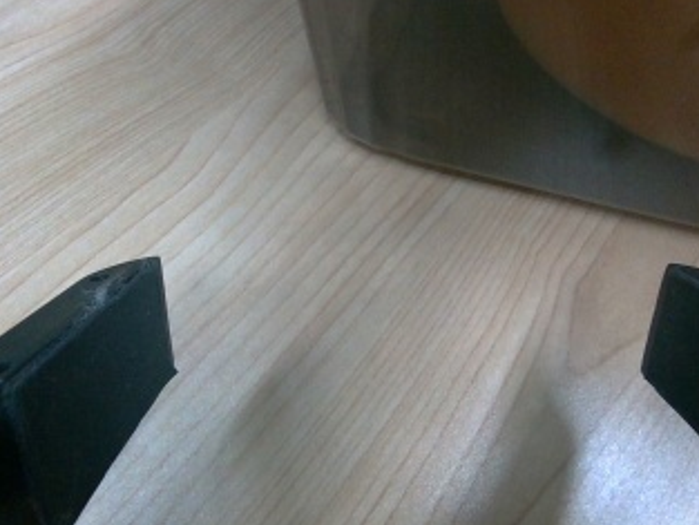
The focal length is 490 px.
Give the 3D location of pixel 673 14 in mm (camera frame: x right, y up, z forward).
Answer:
(50, 38, 72)

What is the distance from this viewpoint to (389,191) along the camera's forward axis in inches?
5.62

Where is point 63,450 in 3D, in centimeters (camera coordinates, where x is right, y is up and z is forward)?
(-3.6, -2.4, 6.2)

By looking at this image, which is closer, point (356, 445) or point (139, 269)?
point (139, 269)

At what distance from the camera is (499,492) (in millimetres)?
104

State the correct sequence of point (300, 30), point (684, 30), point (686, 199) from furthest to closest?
point (300, 30) > point (686, 199) > point (684, 30)

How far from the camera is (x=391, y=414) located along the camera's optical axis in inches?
4.46

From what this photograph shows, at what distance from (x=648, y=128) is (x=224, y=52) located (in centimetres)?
13.9

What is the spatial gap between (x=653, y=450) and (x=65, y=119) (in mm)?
193

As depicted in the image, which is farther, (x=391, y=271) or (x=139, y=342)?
(x=391, y=271)

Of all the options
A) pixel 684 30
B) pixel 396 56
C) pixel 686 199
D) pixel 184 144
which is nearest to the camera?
pixel 684 30

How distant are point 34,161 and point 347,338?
0.377ft

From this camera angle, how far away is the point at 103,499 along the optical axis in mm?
107

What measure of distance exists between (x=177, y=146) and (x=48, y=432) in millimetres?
112

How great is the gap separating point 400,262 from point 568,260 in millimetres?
46

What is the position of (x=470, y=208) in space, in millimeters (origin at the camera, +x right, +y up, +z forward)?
(35, 15, 139)

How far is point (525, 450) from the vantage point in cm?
10.8

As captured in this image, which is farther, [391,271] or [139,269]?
[391,271]

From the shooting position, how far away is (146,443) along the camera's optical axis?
4.43 inches

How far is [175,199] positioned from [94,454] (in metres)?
0.090

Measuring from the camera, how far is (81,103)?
0.165m

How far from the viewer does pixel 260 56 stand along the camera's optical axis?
6.80 inches

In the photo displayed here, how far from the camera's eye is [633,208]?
130mm
